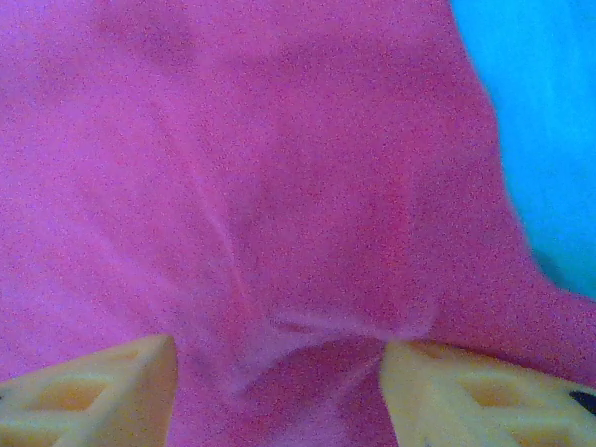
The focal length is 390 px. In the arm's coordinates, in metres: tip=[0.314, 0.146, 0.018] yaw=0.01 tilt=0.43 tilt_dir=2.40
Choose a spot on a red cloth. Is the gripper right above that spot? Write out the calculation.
Red cloth: pixel (243, 162)
Spot straight below the gripper: (281, 351)
Offset right in the image ≈ -0.010 m
Offset up in the image ≈ 0.045 m
Image right, in the arm's axes = (cos(yaw), sin(yaw)) = (cos(0.01), sin(0.01)) = (1.000, 0.010)
Image up, in the arm's axes = (-sin(yaw), cos(yaw)) = (-0.010, 1.000)
Move = offset right × image right + offset up × image up = -0.010 × (1.000, 0.010) + 0.045 × (-0.010, 1.000) = (-0.010, 0.045) m
Goal = tip + move = (0.314, 0.146) + (-0.010, 0.045) = (0.304, 0.191) m
Length of the move = √((-0.010)² + 0.045²) = 0.046 m
Lined up (within 0.02 m)? 0.046 ≥ 0.02, so no
